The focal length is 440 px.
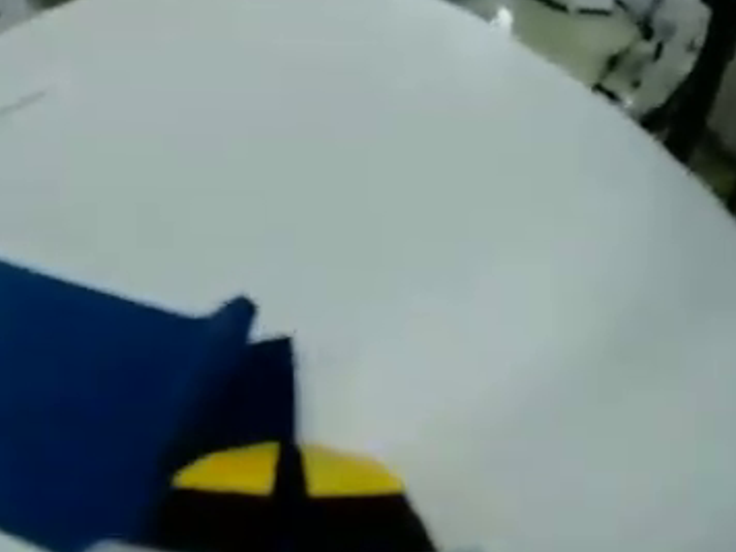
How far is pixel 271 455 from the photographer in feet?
0.33

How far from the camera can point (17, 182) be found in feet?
0.70

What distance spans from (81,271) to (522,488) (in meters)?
0.20

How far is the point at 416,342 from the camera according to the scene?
0.499 ft

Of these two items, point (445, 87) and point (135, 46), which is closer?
point (445, 87)

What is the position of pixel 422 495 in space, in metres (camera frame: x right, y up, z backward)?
(0.019, -0.065, -0.118)

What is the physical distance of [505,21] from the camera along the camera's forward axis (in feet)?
8.42

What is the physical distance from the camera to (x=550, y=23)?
264.6 cm

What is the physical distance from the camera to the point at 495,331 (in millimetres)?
155

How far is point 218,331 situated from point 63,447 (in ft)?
0.24

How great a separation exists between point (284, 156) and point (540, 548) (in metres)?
0.21

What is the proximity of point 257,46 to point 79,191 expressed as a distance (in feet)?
0.69

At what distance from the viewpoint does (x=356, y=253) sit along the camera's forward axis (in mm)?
178

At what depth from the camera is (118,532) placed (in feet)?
0.33

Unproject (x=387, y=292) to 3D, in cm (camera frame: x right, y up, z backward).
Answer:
(0.8, -0.6, -16.6)

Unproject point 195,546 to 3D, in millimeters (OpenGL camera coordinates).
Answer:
(-28, -50, -63)

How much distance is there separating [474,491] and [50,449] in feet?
0.47

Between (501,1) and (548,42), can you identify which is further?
(501,1)

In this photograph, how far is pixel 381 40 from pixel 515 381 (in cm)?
30.4

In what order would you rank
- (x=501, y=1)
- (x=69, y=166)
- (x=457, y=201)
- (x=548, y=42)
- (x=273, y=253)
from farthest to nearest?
(x=501, y=1), (x=548, y=42), (x=69, y=166), (x=457, y=201), (x=273, y=253)

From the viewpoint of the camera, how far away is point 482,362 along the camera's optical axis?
147mm

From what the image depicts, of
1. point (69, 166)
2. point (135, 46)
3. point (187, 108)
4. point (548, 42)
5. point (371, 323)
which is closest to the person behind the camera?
point (371, 323)

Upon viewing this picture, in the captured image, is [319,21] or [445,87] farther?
[319,21]
